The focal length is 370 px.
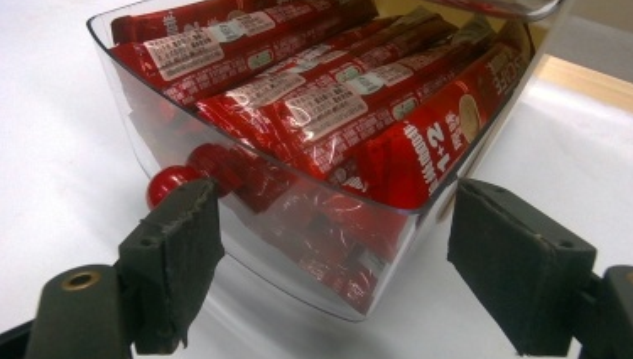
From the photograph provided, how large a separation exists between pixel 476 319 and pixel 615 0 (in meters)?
1.51

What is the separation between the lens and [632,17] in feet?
3.92

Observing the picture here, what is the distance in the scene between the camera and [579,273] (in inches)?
2.65

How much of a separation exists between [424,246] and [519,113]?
0.446 ft

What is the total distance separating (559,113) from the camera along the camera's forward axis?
0.25 metres

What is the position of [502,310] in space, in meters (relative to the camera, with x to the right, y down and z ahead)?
(0.039, 0.027, 0.078)

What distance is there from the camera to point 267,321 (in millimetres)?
140

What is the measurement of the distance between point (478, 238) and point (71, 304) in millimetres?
82

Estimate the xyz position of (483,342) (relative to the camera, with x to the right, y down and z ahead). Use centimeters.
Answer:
(6.4, 6.3, 14.3)

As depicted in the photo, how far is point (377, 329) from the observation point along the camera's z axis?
142mm

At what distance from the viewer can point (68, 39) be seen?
0.847 ft

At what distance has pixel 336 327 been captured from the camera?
0.14 m

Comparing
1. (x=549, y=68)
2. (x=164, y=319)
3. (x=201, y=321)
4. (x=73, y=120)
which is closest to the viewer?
(x=164, y=319)

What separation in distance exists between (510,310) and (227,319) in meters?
0.10

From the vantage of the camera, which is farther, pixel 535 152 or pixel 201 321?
pixel 535 152

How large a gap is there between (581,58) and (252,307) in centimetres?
207.0

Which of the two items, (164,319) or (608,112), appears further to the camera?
(608,112)

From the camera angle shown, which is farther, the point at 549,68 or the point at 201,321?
the point at 549,68

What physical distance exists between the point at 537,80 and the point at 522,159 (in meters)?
0.10

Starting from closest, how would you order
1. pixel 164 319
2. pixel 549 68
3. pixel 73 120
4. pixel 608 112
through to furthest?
pixel 164 319, pixel 73 120, pixel 608 112, pixel 549 68

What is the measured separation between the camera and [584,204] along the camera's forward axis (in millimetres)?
196

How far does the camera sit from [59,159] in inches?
7.21

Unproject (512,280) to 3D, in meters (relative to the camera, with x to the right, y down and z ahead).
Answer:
(0.039, 0.020, 0.075)
